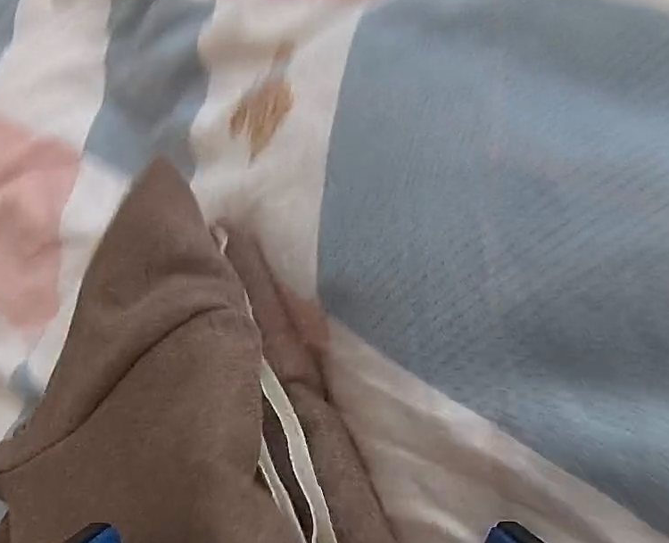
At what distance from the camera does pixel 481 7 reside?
0.204 metres

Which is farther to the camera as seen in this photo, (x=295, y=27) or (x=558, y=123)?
(x=295, y=27)

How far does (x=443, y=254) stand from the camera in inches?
7.00

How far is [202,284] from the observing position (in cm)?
18.6

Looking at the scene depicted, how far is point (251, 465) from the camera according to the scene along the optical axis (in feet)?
0.484

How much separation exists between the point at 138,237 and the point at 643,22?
0.165 meters

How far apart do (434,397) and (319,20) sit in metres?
0.189

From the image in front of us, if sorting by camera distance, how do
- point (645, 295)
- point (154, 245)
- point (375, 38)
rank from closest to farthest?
point (645, 295)
point (154, 245)
point (375, 38)

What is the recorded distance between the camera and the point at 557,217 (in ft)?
0.529

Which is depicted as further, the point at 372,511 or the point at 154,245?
the point at 154,245

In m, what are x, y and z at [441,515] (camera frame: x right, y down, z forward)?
(0.027, 0.059, 0.155)

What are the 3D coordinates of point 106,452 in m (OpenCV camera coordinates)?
(-0.064, 0.049, 0.174)

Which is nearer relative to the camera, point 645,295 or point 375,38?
point 645,295

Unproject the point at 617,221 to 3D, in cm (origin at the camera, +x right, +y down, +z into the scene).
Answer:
(6.8, -1.4, 15.1)

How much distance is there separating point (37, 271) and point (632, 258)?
1.184ft

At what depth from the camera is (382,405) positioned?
6.91 inches

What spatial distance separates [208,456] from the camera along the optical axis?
0.478ft

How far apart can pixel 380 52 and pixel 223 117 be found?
110 mm

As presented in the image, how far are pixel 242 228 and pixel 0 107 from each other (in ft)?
1.063

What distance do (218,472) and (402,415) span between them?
0.173 feet

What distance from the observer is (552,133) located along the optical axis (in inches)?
6.72

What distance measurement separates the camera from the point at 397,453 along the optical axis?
16.8cm

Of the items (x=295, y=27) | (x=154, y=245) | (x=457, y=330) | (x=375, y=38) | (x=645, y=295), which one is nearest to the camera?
(x=645, y=295)
